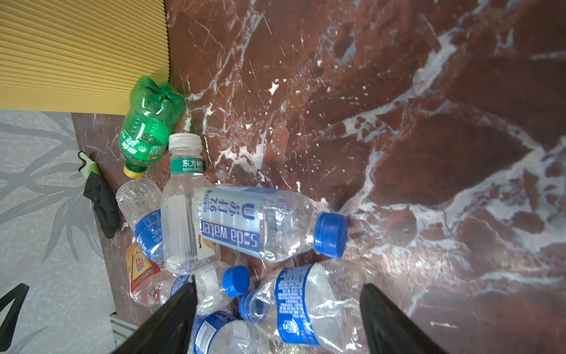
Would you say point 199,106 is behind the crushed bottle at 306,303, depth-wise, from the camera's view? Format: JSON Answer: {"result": true}
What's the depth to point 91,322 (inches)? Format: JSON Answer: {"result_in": 23.7}
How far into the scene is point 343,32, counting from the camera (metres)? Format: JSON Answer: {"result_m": 0.167}
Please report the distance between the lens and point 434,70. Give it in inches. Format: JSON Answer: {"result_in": 5.4}
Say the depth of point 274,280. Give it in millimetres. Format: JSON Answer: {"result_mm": 203}
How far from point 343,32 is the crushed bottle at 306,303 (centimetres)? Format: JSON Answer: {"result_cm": 21.4}
